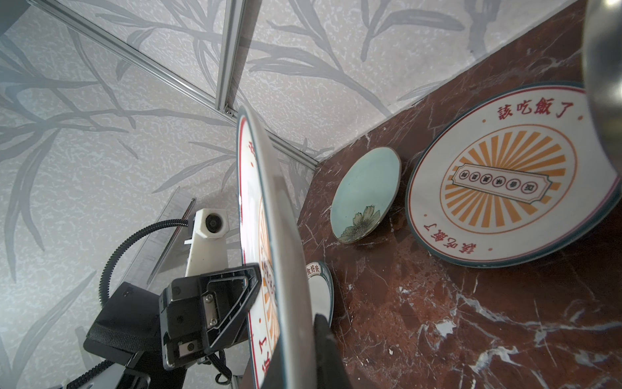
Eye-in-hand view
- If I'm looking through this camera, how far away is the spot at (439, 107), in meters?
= 0.40
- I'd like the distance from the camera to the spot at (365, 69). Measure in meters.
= 0.49
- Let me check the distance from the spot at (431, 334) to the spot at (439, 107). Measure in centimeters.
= 33
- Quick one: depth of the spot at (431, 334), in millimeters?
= 250
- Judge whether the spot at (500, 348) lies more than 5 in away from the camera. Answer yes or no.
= Yes
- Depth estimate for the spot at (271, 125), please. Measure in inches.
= 31
